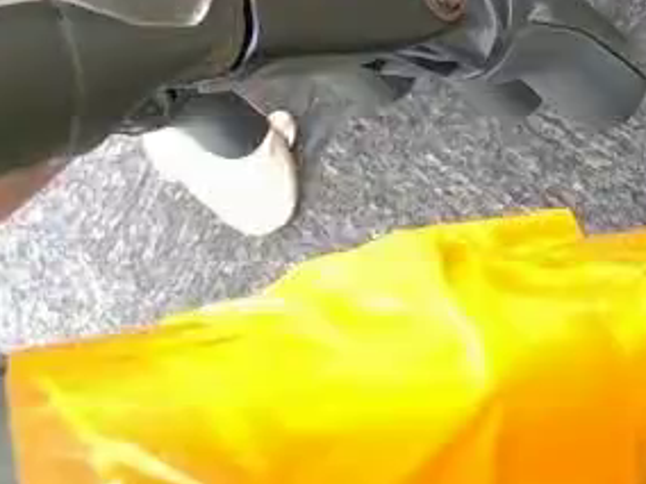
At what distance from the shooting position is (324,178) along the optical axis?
1.091 m

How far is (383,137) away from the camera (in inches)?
41.26

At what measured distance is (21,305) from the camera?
1411mm

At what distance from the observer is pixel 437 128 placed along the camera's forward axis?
1.005 meters

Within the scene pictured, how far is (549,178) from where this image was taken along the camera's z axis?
90.0 cm

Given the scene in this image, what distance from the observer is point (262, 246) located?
1.124 meters

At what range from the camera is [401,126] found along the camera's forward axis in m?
1.037

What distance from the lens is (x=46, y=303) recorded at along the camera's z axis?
54.11 inches

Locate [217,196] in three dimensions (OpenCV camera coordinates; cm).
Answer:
(-11.4, -4.7, 110.1)

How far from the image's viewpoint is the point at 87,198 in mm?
1373
